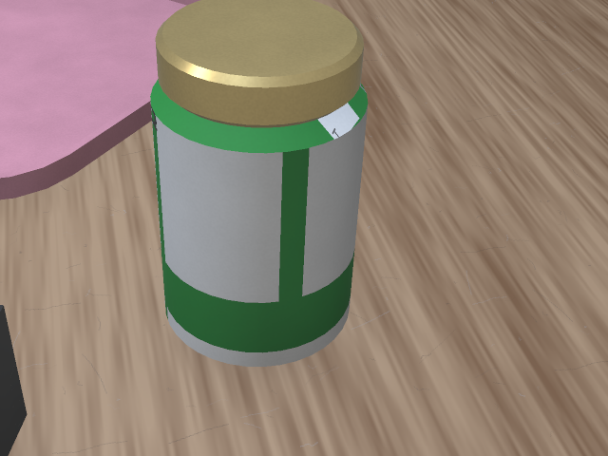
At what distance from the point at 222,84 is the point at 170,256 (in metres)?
0.07

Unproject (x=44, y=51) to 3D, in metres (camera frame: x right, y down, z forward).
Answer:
(-0.131, -0.089, 0.463)

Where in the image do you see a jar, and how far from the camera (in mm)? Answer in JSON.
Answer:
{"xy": [258, 175], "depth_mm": 245}

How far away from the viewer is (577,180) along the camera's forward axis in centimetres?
39.2

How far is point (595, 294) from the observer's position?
33.3 cm

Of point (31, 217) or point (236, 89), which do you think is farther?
point (31, 217)

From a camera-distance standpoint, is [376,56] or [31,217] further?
[376,56]

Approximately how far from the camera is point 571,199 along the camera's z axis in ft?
1.25

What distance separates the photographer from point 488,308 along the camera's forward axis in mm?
324

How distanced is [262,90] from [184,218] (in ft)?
0.17

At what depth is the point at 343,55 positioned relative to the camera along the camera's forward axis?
244 millimetres

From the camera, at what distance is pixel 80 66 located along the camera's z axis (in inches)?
17.79

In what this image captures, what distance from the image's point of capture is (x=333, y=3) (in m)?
0.53

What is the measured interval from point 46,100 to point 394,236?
0.591 ft

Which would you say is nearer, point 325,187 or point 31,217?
point 325,187

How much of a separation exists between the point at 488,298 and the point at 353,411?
0.245 feet

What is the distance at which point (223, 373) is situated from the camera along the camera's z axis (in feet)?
0.96

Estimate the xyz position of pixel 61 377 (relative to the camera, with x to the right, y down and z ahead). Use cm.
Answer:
(-7.7, 4.7, 29.0)
